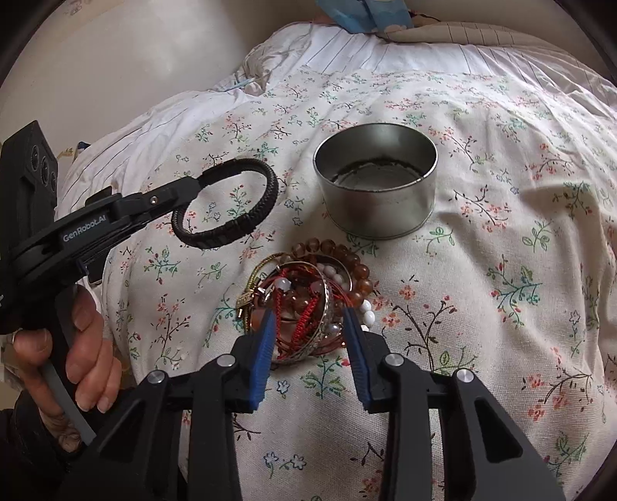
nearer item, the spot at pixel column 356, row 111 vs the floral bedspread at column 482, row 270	the floral bedspread at column 482, row 270
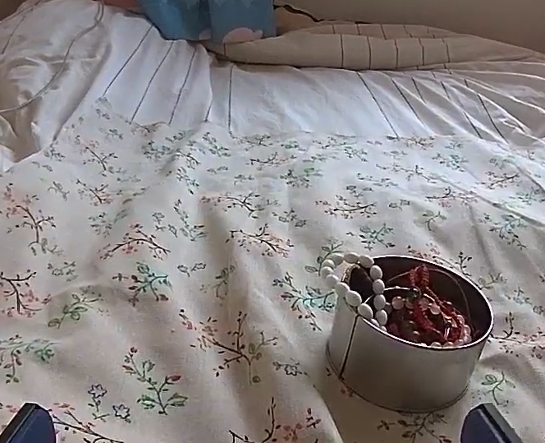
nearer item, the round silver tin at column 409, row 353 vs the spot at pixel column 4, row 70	the round silver tin at column 409, row 353
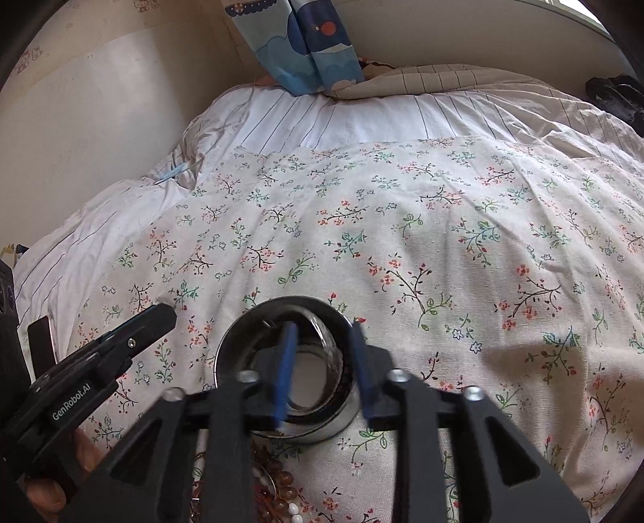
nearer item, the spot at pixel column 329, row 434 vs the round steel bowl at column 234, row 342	the spot at pixel column 329, row 434
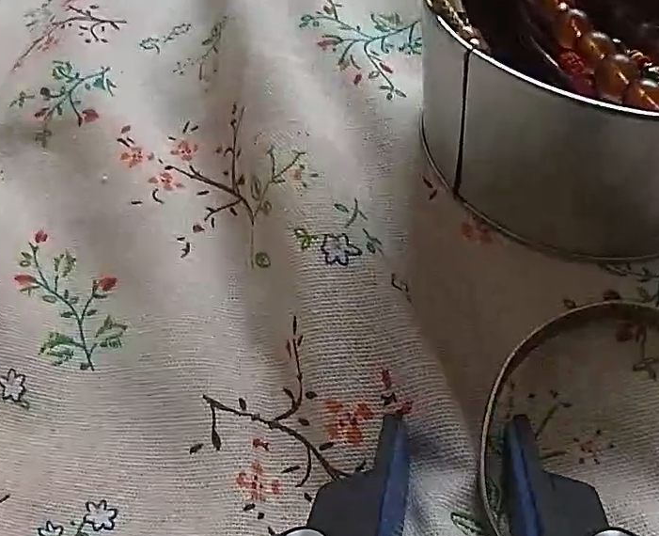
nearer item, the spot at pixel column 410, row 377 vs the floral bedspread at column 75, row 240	the spot at pixel column 410, row 377
